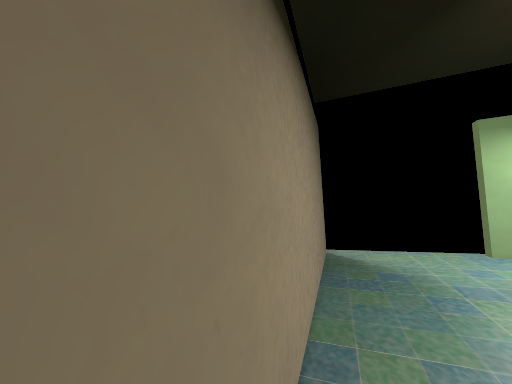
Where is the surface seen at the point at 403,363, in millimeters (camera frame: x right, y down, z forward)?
(837, 973, 1226)

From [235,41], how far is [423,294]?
260.3 cm

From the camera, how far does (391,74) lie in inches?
133.33

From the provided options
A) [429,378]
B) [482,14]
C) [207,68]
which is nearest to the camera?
[207,68]

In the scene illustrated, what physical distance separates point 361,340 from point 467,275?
200.5 centimetres

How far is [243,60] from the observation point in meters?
0.704

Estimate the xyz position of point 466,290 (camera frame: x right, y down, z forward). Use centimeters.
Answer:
(204.3, 95.6, 209.8)

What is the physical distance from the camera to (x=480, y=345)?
1.339 m

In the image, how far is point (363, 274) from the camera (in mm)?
2676

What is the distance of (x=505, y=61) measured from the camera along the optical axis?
3196 millimetres

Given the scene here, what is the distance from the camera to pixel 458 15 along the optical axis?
2.324 metres

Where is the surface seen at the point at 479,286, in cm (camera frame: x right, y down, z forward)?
(224.5, 94.9, 217.2)

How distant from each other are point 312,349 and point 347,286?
3.758ft

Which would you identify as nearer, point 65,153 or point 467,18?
point 65,153

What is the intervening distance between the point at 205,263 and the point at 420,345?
168.7cm

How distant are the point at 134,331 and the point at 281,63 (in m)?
1.395

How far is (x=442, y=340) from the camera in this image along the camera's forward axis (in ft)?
4.599

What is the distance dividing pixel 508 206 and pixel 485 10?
2.506 m

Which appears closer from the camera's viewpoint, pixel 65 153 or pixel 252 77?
pixel 65 153

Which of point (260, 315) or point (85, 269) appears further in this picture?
point (260, 315)

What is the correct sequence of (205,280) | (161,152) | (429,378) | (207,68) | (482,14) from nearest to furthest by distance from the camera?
(161,152) < (205,280) < (207,68) < (429,378) < (482,14)

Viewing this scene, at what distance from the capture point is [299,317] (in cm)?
127.8

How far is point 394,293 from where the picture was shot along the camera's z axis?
2.112 m
